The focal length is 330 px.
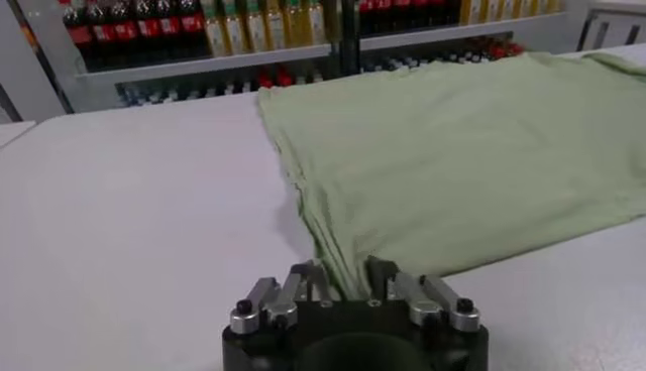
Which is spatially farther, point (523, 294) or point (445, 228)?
point (445, 228)

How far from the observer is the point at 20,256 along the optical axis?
27.5cm

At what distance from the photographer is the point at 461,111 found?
0.422 m

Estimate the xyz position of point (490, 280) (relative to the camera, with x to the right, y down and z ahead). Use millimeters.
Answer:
(111, 60, 219)

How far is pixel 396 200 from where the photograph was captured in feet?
0.937

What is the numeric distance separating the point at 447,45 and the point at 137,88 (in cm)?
138.6

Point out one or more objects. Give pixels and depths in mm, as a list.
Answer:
- shirt (454, 151): 345 mm

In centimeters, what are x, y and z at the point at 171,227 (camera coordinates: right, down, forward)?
(-13.4, 3.2, 29.3)

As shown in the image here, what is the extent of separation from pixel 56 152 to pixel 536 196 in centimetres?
55.8

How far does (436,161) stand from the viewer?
0.332 m

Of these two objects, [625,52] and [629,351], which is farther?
[625,52]

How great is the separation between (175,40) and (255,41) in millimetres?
275

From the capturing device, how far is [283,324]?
0.157m

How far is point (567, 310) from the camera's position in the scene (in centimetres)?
19.9

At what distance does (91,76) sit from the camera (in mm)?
1126

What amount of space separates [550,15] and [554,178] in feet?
4.640

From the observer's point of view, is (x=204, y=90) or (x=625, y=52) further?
(x=204, y=90)

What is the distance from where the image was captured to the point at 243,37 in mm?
1178
